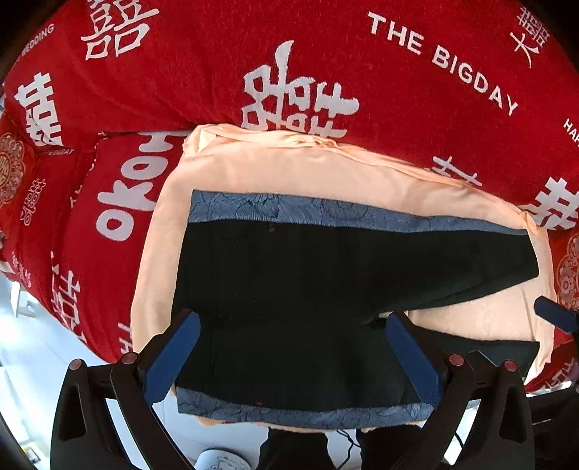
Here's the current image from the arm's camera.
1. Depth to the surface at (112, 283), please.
0.292 metres
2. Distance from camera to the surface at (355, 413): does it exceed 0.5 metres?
No
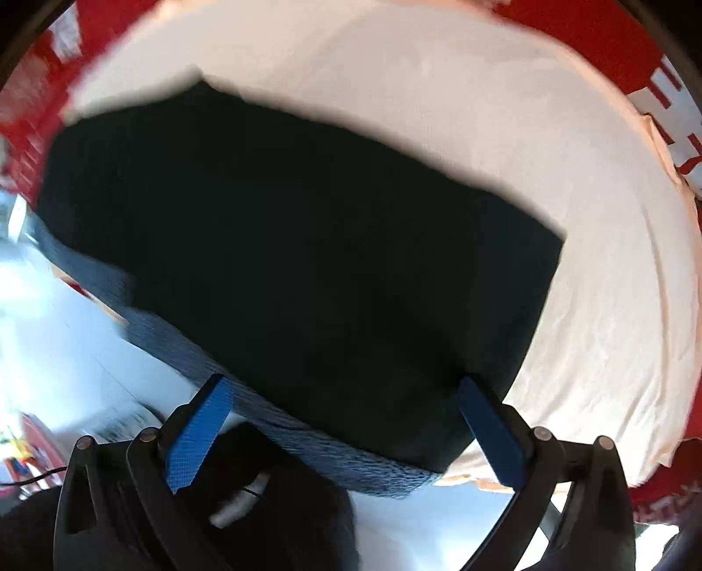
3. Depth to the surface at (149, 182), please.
0.160 metres
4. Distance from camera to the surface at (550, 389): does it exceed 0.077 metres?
Yes
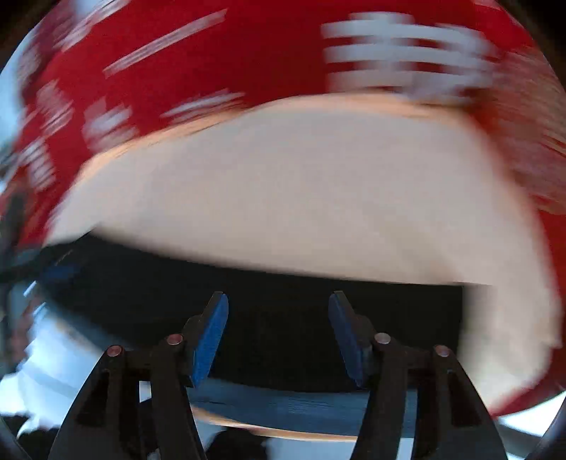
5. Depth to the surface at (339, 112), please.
0.315 metres
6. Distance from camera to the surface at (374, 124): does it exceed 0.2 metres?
Yes
